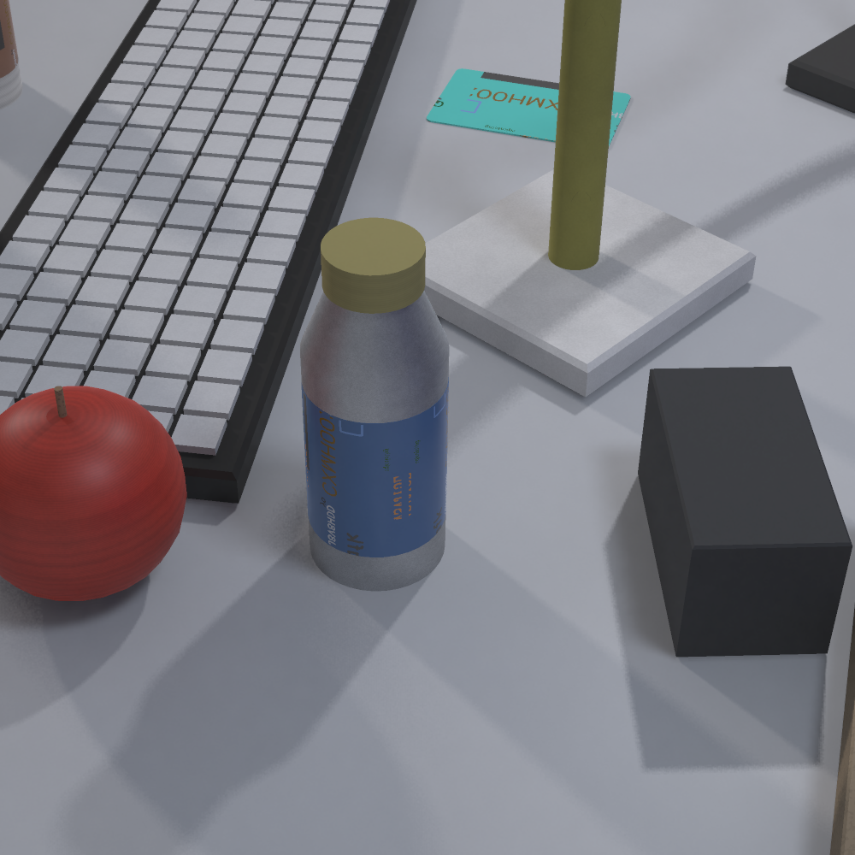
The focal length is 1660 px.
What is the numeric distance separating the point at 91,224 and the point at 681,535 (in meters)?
0.293

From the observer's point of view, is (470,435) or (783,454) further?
(470,435)

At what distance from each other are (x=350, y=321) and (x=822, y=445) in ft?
0.662

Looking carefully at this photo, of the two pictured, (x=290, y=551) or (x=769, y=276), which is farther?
(x=769, y=276)

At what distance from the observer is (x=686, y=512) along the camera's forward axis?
49.0 centimetres

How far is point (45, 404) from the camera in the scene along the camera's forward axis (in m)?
0.503

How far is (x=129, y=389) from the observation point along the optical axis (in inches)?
22.99

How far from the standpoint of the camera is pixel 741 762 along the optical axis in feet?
1.568

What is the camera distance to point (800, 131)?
0.762m

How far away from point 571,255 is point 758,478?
0.548 ft

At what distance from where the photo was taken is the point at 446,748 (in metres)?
0.481

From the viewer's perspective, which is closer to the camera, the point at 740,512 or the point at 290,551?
the point at 740,512

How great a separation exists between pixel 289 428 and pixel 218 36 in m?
0.285

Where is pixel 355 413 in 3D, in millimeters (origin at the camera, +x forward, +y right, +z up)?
(485, -21, 4)

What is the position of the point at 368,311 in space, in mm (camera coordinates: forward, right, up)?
(470, -17, 33)

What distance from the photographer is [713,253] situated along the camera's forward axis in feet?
2.150

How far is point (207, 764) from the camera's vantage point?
1.561 ft
